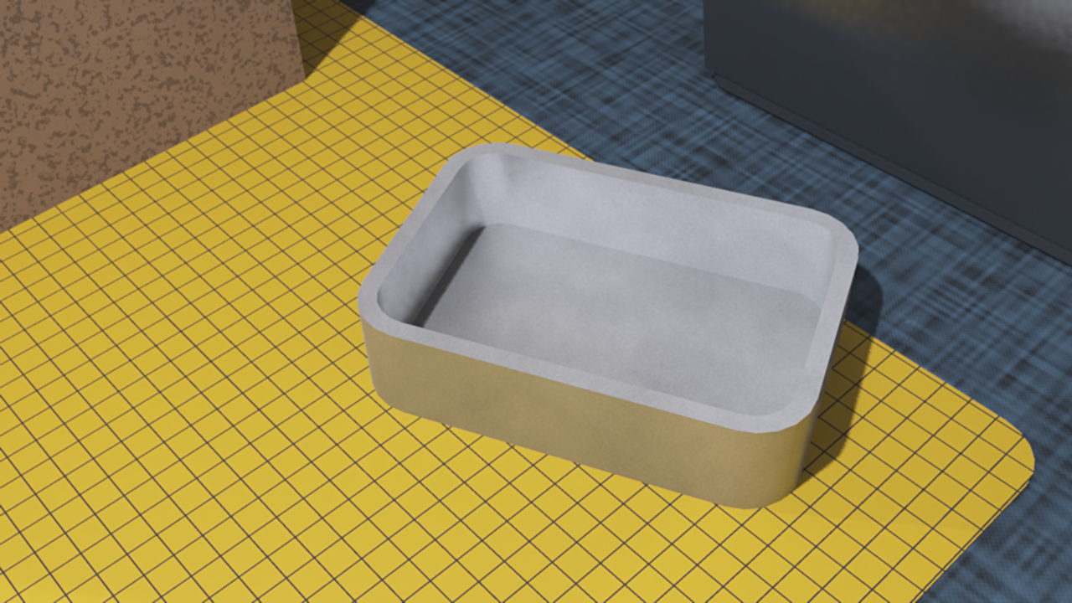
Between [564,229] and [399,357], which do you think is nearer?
[399,357]

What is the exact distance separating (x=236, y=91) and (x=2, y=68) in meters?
0.094

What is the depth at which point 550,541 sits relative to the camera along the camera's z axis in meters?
0.327

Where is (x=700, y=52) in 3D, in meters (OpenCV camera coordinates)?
(0.069, -0.104, 0.496)

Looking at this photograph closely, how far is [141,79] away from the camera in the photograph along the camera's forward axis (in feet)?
1.421

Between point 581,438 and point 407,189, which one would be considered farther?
point 407,189

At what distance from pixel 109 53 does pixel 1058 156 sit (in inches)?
12.62

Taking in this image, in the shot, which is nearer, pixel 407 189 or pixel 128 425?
pixel 128 425

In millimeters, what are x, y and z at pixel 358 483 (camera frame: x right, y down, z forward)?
(-51, 53, 342)

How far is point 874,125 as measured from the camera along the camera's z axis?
42.3 centimetres

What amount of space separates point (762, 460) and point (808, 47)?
174 mm

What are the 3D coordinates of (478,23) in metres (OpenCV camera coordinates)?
(-0.025, -0.121, 0.517)

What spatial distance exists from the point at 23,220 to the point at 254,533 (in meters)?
0.172

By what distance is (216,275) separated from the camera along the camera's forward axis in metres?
0.406

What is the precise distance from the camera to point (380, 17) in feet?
1.714

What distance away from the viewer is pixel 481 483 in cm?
34.1

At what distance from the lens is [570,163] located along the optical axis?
0.390 m

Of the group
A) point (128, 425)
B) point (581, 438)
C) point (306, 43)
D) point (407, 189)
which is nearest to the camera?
point (581, 438)

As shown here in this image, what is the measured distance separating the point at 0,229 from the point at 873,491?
0.310m

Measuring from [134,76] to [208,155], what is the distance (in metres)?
0.040

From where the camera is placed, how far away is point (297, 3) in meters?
0.531

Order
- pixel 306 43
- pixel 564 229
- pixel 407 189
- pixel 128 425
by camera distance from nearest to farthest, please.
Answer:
pixel 128 425
pixel 564 229
pixel 407 189
pixel 306 43

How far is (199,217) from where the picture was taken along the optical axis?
0.428 metres
